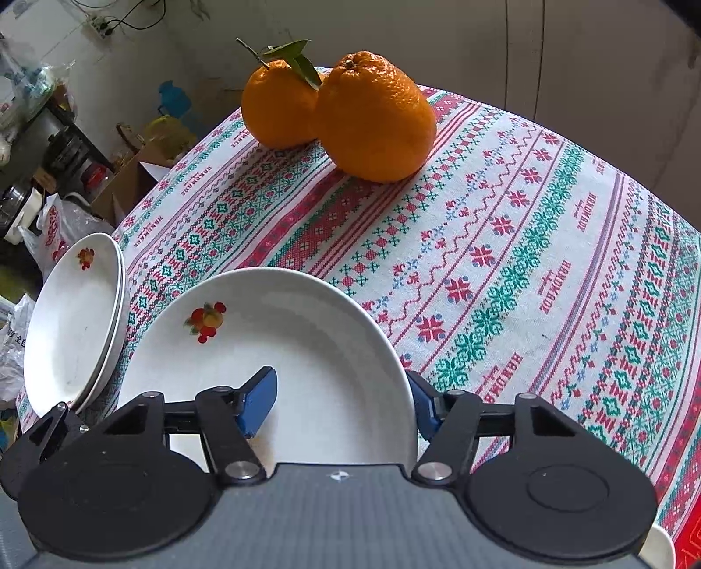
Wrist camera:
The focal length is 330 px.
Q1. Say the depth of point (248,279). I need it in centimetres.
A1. around 16.2 cm

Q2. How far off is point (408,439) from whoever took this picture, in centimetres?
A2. around 11.2 cm

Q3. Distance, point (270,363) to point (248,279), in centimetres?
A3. around 4.5 cm

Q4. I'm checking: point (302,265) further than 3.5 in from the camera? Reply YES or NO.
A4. YES

